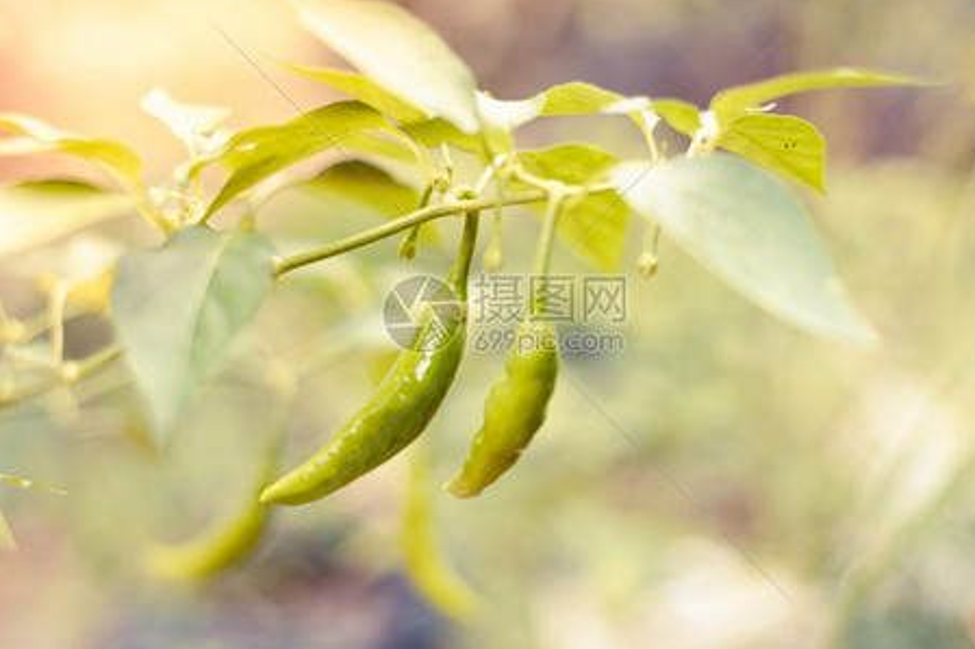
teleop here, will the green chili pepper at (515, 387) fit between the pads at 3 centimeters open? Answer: Yes
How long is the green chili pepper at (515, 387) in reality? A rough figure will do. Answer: My estimate is 7 centimeters.
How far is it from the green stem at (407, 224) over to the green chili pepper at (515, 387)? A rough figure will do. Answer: That's roughly 4 centimeters.
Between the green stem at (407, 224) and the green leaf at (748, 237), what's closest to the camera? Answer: The nearer one is the green leaf.
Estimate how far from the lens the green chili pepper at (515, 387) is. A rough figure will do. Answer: Roughly 31 centimeters from the viewpoint.
